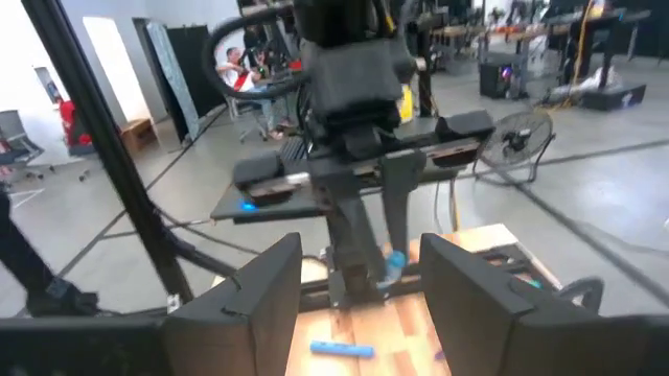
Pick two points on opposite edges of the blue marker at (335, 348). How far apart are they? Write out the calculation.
Physical size ≈ 11.9 cm
Endpoints: (310, 346), (374, 352)
Apparent size = √((374 − 310)² + (352 − 346)²) = 64 px
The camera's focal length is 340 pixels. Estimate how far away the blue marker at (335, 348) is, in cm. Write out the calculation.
Distance from the camera = focal length × physical size / apparent size = 340 × 11.9 / 64 = 63.2 cm
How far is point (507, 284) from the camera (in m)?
0.070
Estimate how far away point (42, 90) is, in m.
4.705
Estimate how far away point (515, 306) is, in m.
0.061
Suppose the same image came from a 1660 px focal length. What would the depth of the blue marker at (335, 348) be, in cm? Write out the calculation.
Distance from the camera = focal length × physical size / apparent size = 1660 × 11.9 / 64 = 308.7 cm
